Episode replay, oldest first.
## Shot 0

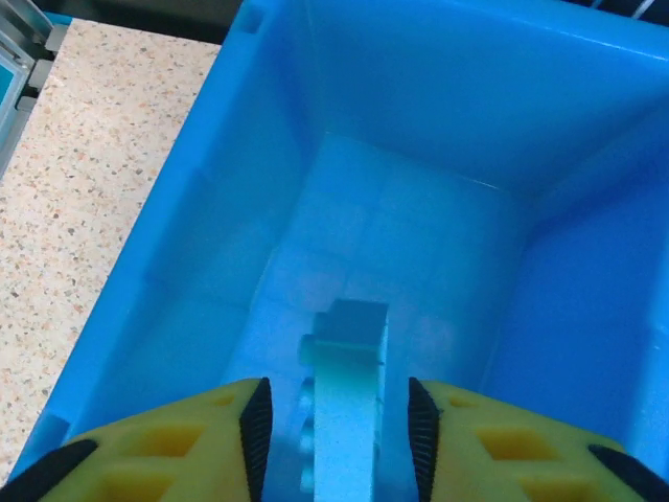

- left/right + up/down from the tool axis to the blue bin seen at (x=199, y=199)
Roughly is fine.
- 4 cm to the left, then 3 cm up
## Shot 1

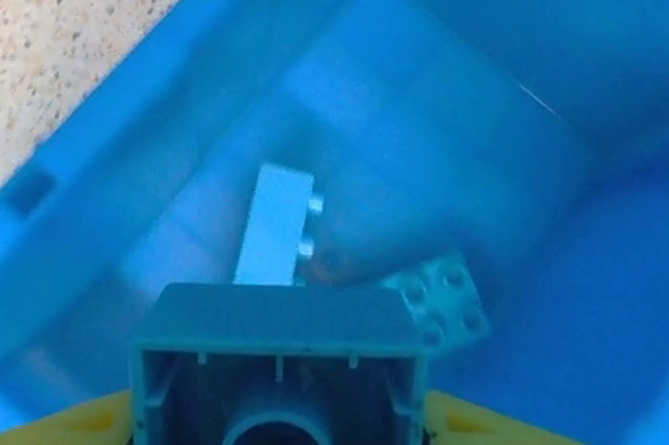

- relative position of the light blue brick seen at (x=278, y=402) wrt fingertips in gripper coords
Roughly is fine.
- 0 cm to the right, then 2 cm up, then 2 cm back
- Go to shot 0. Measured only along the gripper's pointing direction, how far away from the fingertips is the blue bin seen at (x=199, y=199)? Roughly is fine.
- approx. 5 cm
